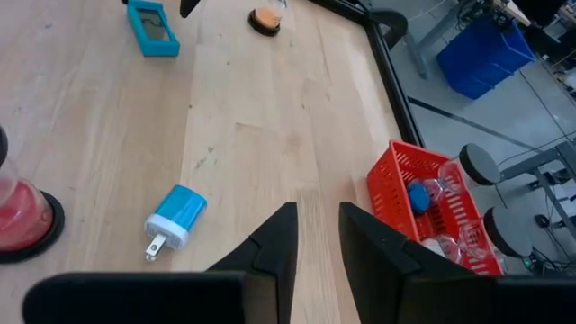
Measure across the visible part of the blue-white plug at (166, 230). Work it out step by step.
Physical span ≈ 5.3 cm
Edges: (147, 259), (193, 191)
Span in pixels = √((193 − 147)² + (259 − 191)²) = 82 px
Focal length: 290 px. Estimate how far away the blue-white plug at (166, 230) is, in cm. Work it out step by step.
Distance from the camera = focal length × physical span ÷ span in pixels = 290 × 5.3 ÷ 82 = 18.7 cm
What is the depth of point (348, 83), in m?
0.437
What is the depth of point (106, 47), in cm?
27.2
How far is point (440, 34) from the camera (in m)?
2.570
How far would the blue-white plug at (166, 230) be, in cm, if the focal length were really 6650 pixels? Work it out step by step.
Distance from the camera = focal length × physical span ÷ span in pixels = 6650 × 5.3 ÷ 82 = 429.8 cm
